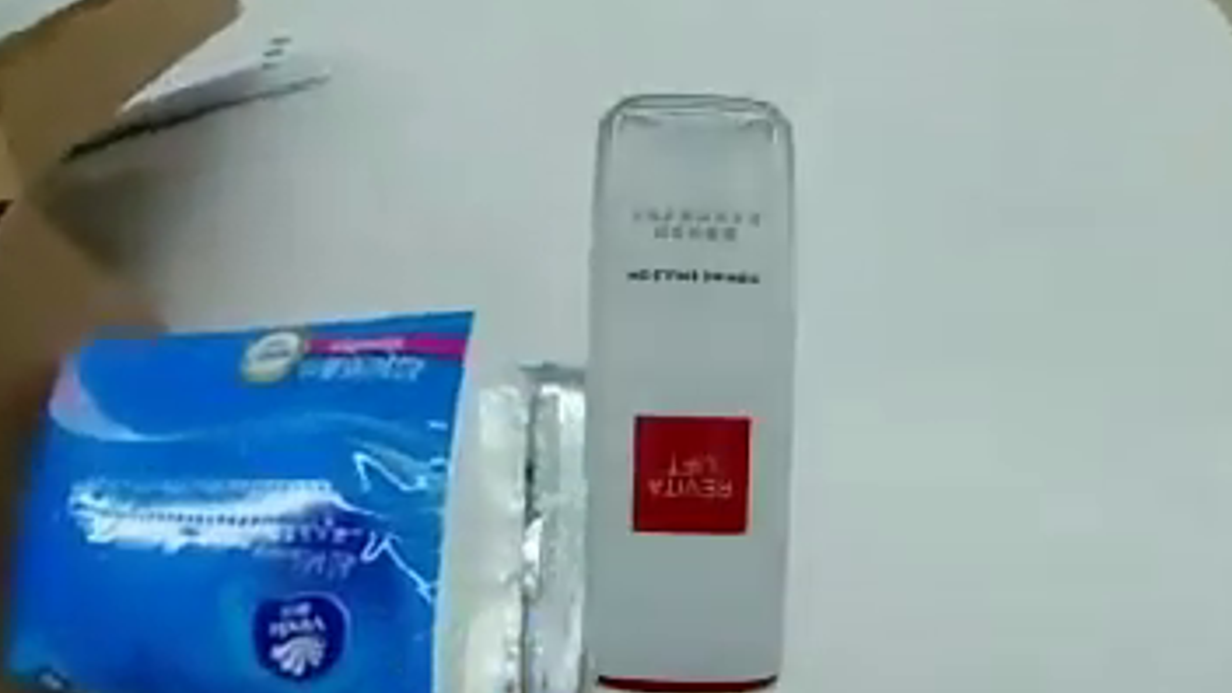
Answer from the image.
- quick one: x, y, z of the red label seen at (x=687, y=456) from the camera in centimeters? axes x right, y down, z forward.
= (0.4, 0.9, 9.3)
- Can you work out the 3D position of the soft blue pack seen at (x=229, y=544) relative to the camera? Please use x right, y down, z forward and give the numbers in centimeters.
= (-8.4, 3.2, 12.5)
